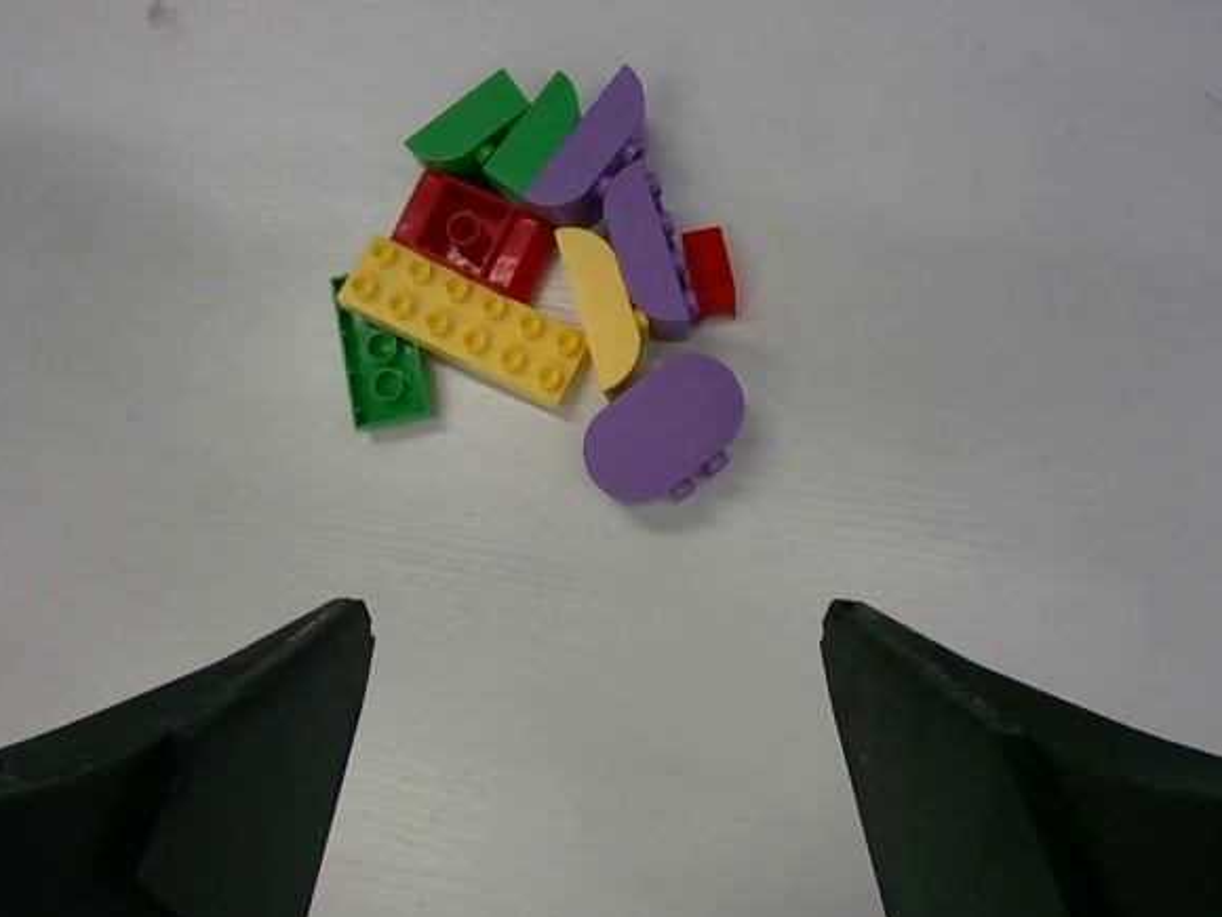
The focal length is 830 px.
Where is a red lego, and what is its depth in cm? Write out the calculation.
Pixel: (468, 230)
Opposite edges: (409, 200), (545, 267)
Apparent size = √((545 − 409)² + (267 − 200)²) = 152 px
True size ≈ 6.0 cm
Depth = focal length × true size / apparent size = 830 × 6.0 / 152 = 32.8 cm
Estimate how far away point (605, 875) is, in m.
0.322
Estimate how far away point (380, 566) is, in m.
0.339
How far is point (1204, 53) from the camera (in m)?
0.314
